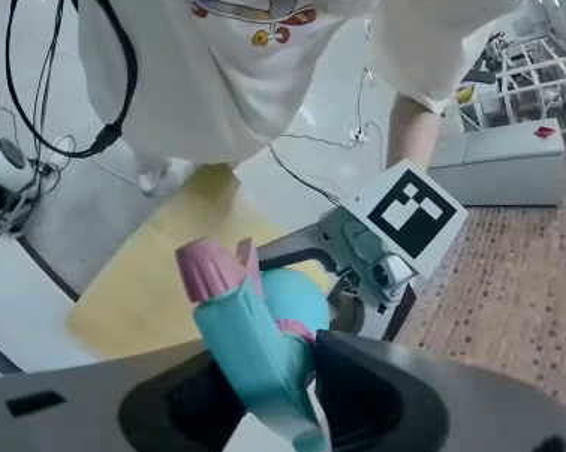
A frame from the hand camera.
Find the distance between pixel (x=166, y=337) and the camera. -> 0.56 m
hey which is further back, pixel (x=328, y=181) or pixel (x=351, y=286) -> pixel (x=328, y=181)
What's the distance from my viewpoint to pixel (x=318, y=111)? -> 1.80 m
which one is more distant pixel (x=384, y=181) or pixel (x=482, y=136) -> pixel (x=482, y=136)
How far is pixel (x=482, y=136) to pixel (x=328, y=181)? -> 1.64 m
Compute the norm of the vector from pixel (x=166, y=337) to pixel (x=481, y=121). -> 3.98 m
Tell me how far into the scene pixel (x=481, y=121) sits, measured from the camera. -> 2.36 m
